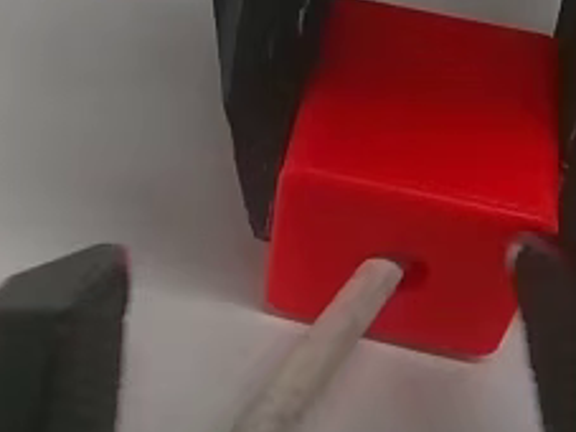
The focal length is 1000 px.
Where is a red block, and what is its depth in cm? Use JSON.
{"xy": [422, 161], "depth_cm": 10.4}
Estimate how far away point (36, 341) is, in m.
0.072
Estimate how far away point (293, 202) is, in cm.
10.5
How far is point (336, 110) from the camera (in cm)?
10.8
